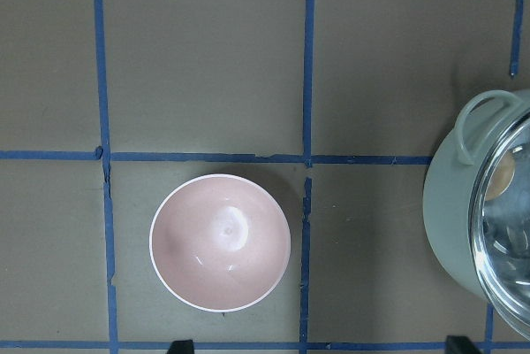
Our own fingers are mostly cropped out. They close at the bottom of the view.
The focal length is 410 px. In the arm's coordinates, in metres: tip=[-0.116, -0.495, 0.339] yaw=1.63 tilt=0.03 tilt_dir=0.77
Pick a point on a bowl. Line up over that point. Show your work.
Bowl: pixel (221, 234)
Spot straight below the gripper: (289, 213)
Offset right in the picture: about -0.083 m
Offset up in the picture: about -0.023 m
Picture right, in the arm's axes = (cos(yaw), sin(yaw)) = (cos(1.63), sin(1.63)) = (-0.059, 0.998)
Picture up, in the arm's axes = (-sin(yaw), cos(yaw)) = (-0.998, -0.059)
Move = offset right * picture right + offset up * picture up = -0.083 * (-0.059, 0.998) + (-0.023) * (-0.998, -0.059) = (0.028, -0.081) m
Target = tip + move = (-0.116, -0.495) + (0.028, -0.081) = (-0.088, -0.576) m
Distance to move = sqrt(0.028^2 + (-0.081)^2) = 0.086 m
Lined up to begin with (within 0.02 m)? 0.086 >= 0.02, so no
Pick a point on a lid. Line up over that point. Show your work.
Lid: pixel (517, 229)
Spot straight below the gripper: (289, 213)
Offset right in the picture: about 0.260 m
Offset up in the picture: about -0.018 m
Picture right, in the arm's axes = (cos(yaw), sin(yaw)) = (cos(1.63), sin(1.63)) = (-0.059, 0.998)
Picture up, in the arm's axes = (-sin(yaw), cos(yaw)) = (-0.998, -0.059)
Move = offset right * picture right + offset up * picture up = 0.260 * (-0.059, 0.998) + (-0.018) * (-0.998, -0.059) = (0.003, 0.261) m
Target = tip + move = (-0.116, -0.495) + (0.003, 0.261) = (-0.113, -0.234) m
Distance to move = sqrt(0.003^2 + 0.261^2) = 0.261 m
Lined up to begin with (within 0.02 m)? 0.261 >= 0.02, so no
